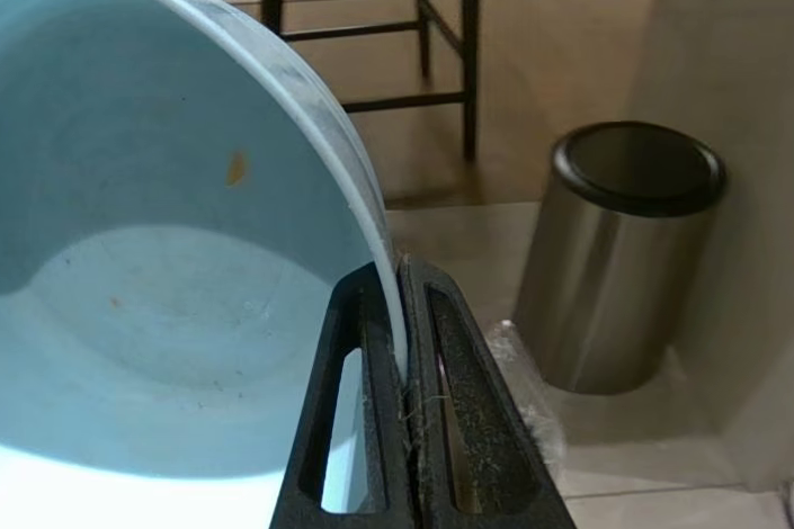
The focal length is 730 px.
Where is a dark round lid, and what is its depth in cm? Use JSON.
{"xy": [634, 166], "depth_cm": 86.7}
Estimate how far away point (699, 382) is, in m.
0.988
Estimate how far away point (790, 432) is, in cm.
82.0
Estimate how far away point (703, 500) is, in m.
0.895
